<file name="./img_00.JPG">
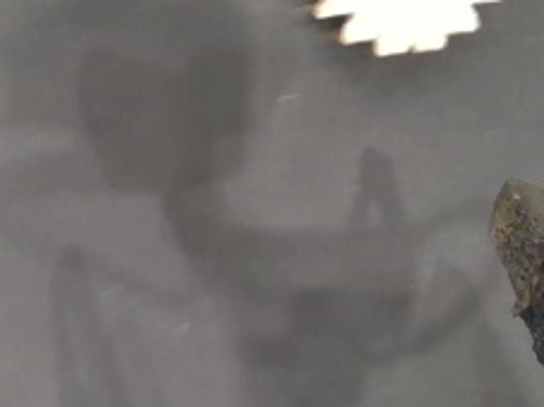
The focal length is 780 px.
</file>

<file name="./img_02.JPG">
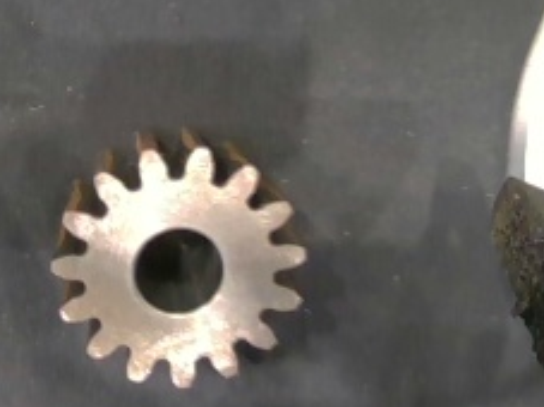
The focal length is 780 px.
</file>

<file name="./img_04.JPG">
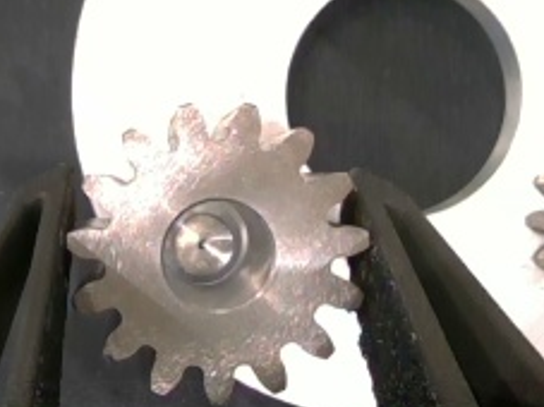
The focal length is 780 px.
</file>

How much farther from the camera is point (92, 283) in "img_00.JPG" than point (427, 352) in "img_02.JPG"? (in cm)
2.9 cm

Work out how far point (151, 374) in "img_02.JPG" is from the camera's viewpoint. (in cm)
16.2 cm

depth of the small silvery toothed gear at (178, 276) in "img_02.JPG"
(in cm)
15.7 cm

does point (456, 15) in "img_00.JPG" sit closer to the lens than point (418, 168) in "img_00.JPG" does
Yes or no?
yes

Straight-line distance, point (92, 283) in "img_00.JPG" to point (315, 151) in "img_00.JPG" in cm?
6.8 cm

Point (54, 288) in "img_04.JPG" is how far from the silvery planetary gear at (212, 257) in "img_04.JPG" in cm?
2.3 cm

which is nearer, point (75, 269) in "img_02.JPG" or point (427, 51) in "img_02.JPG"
point (75, 269) in "img_02.JPG"

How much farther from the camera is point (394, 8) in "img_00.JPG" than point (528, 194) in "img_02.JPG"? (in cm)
5.1 cm

